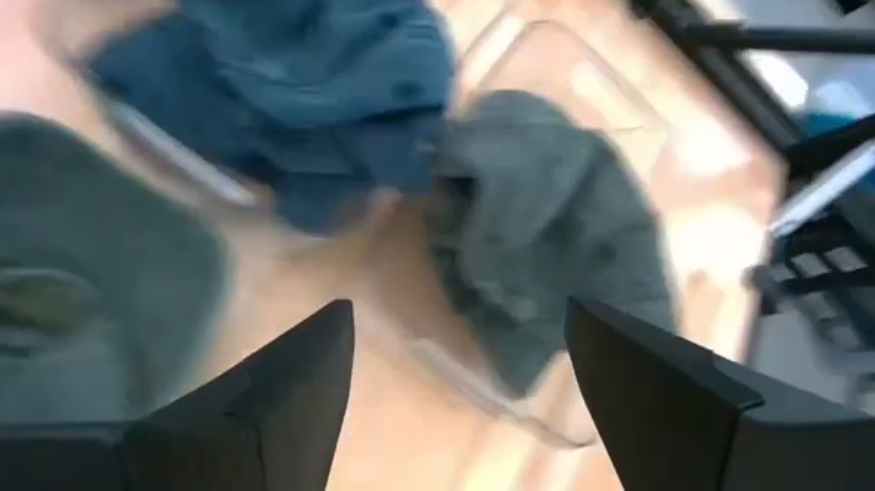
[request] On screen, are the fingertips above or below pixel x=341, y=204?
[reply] In the 2D image, the fingertips are below pixel x=341, y=204.
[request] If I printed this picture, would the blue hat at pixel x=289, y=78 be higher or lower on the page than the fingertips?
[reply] The blue hat at pixel x=289, y=78 is higher in the picture.
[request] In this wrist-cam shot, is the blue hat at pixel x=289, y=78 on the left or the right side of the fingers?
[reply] From what I can see, left.
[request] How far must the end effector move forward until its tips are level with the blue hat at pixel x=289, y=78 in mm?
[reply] Around 149 millimeters forward.
